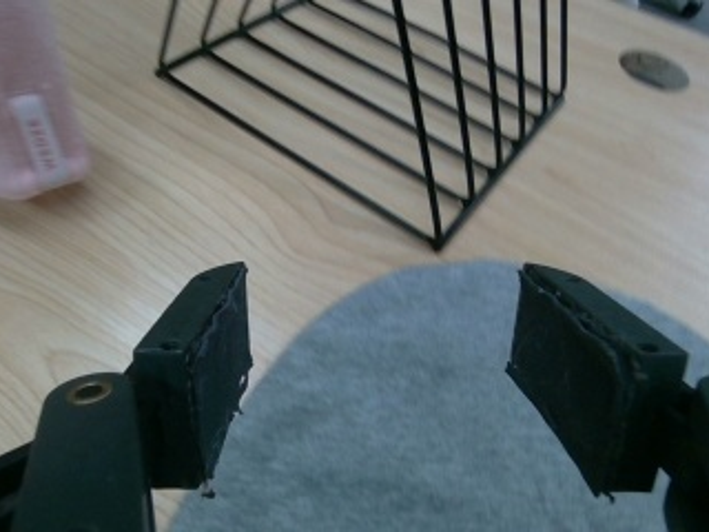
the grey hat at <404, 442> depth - 17.0 cm
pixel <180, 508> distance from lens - 14.8 cm
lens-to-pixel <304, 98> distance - 27.6 cm
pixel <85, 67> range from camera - 26.9 cm
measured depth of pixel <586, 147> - 28.6 cm
